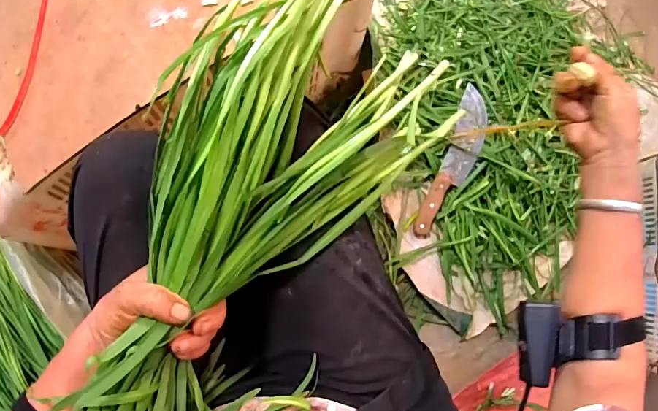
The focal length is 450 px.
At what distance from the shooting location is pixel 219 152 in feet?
0.984

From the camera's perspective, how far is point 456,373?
0.796 metres

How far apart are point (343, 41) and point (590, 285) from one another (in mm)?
505

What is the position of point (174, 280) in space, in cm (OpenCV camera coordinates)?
(-11.5, 5.3, 31.4)

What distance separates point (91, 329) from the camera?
31.5cm

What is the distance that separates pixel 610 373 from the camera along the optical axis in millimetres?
268

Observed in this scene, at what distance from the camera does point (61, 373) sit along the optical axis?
0.979 feet

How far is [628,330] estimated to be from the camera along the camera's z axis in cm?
28.8

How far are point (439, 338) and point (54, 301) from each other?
66.3cm

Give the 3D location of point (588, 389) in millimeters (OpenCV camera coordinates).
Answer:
(199, 136, 279)

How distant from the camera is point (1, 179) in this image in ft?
1.359

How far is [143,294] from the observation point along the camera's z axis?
0.977 feet

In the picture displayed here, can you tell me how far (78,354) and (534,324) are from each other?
1.209 ft

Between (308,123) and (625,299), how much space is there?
30.2cm

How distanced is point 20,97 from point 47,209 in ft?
0.478

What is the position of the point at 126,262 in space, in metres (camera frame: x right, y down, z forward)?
(-0.179, 0.047, 0.365)

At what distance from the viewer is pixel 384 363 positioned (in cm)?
37.7

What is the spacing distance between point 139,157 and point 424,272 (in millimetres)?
572
